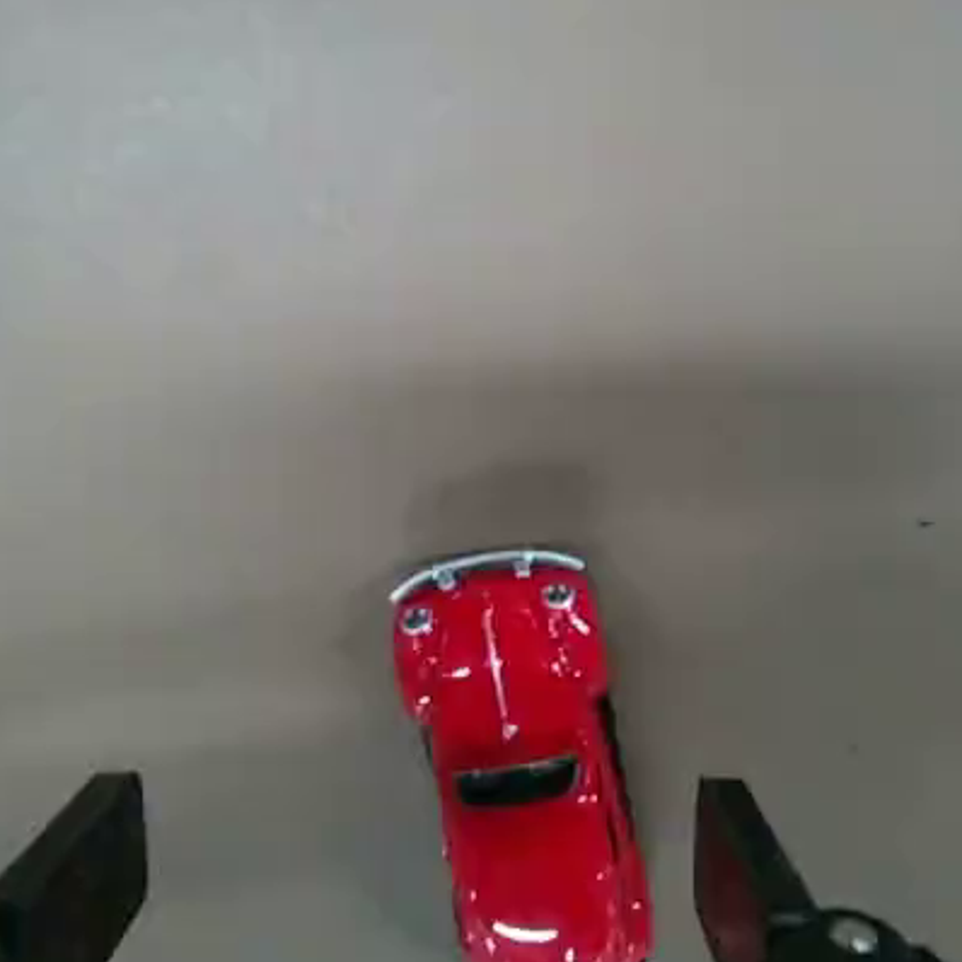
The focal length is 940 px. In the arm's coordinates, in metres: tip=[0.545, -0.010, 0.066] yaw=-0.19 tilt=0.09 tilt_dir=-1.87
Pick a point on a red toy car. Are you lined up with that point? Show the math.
Red toy car: pixel (501, 656)
Spot straight below the gripper: (441, 686)
Gap right in the image ≈ 0.013 m
Gap up in the image ≈ 0.007 m
Image right, in the arm's axes = (cos(yaw), sin(yaw)) = (cos(-0.19), sin(-0.19)) = (0.982, -0.189)
Image up, in the arm's axes = (-sin(yaw), cos(yaw)) = (0.189, 0.982)
Move = gap right * image right + gap up * image up = 0.013 * (0.982, -0.189) + 0.007 * (0.189, 0.982) = (0.014, 0.004) m
New position = tip + move = (0.545, -0.010) + (0.014, 0.004) = (0.559, -0.006) m
Length of the move = sqrt(0.014^2 + 0.004^2) = 0.015 m
Lined up (within 0.02 m)? 0.015 < 0.02, so yes
